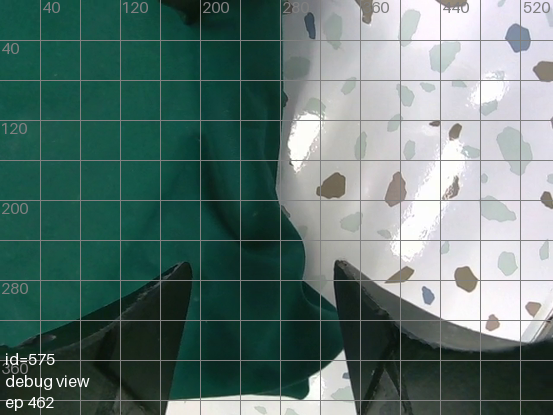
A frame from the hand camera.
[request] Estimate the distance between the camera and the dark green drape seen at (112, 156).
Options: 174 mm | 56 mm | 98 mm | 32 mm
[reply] 174 mm
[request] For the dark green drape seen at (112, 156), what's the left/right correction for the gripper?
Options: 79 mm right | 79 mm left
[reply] 79 mm left
